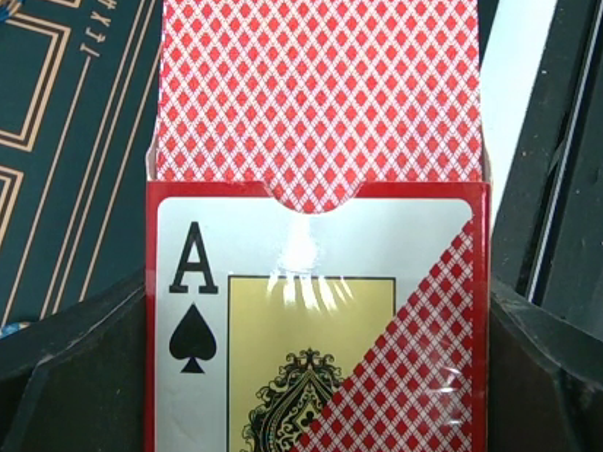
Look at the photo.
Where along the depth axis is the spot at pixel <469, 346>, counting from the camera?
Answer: Its depth is about 104 millimetres.
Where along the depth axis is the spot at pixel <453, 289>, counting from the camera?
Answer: Its depth is about 104 millimetres.
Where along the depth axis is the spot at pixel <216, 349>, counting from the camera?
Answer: Its depth is about 108 millimetres.
